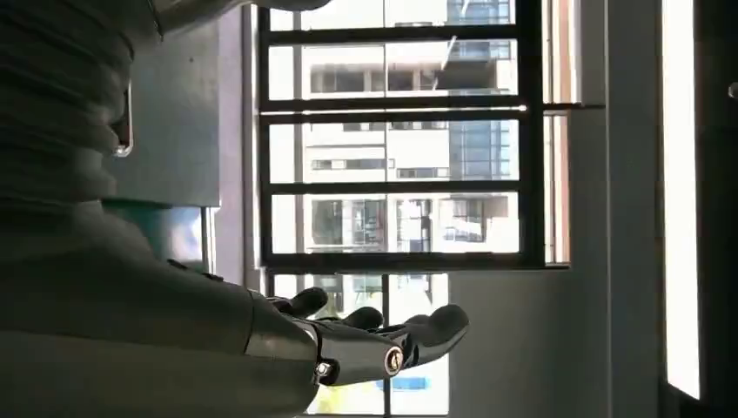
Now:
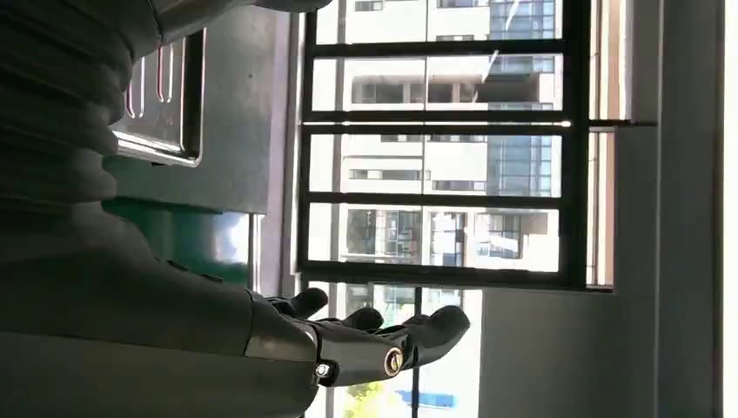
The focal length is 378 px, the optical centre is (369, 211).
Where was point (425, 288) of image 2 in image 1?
[392, 275]
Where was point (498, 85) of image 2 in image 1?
[457, 72]
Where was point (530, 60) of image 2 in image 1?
[487, 46]
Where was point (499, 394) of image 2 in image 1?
[468, 374]
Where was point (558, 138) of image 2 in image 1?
[515, 122]
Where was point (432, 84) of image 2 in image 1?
[393, 71]
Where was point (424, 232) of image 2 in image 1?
[390, 220]
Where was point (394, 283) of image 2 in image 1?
[363, 272]
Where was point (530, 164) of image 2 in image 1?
[490, 149]
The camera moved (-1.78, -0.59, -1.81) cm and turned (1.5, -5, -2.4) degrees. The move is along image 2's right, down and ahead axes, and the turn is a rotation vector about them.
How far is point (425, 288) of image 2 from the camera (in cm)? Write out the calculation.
Same point in image 1: (392, 275)
Lens distortion: small
Corrected for the turn = (392, 275) rotated by (-1.5, 5, 2.4) degrees = (423, 287)
Shift in x = 423 - 425 = -2 px, too small to triangulate
Depth ~ 346.1 cm
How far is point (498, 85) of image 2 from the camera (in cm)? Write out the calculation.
Same point in image 1: (457, 72)
Lens distortion: small
Corrected for the turn = (457, 72) rotated by (-1.5, 5, 2.4) degrees = (497, 84)
Shift in x = 497 - 498 = -1 px, too small to triangulate
Depth ~ 341.1 cm
